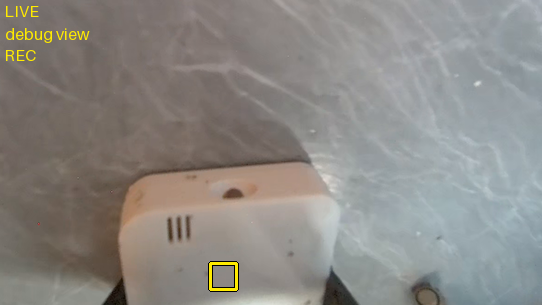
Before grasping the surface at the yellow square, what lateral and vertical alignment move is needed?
left by 0.1 centimetres / up by 2.1 centimetres
